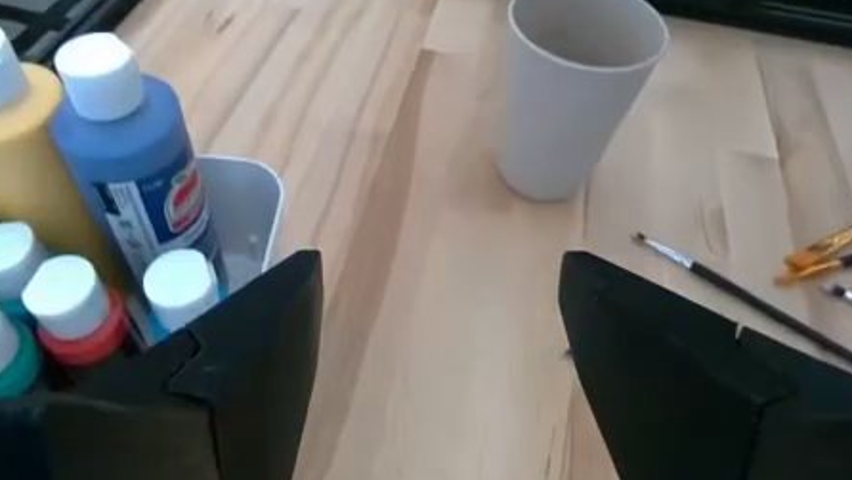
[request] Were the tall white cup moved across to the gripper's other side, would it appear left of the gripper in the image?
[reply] yes
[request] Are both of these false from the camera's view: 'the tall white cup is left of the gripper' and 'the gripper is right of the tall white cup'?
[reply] yes
